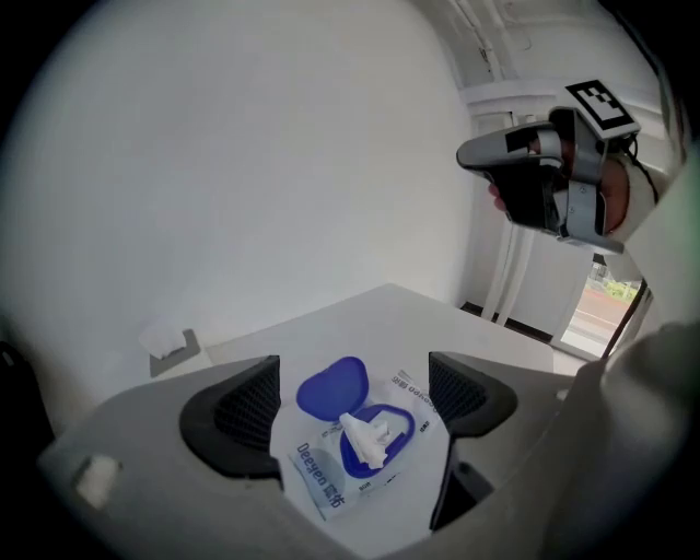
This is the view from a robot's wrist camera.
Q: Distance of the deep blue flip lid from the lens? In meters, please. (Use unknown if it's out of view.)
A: From where the picture was taken, the deep blue flip lid is about 0.190 metres away.
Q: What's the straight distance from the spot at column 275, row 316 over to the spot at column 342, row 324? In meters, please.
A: The distance of the spot at column 275, row 316 from the spot at column 342, row 324 is about 0.184 metres.
